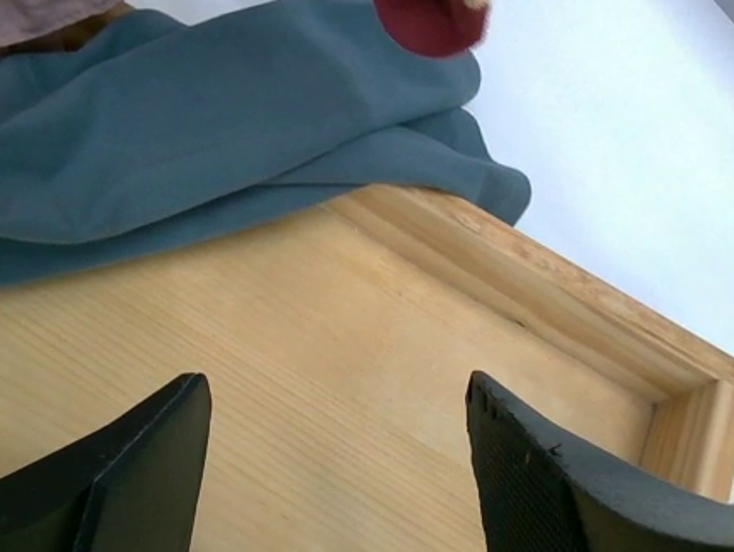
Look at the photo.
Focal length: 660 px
pixel [342, 204] camera range (inches): 13.4
distance from camera to pixel [499, 358] (inches): 13.5
depth reading for pixel [465, 347] (inches): 13.4
measured depth of pixel [481, 224] (inches): 12.5
pixel [51, 143] depth (inches): 10.0
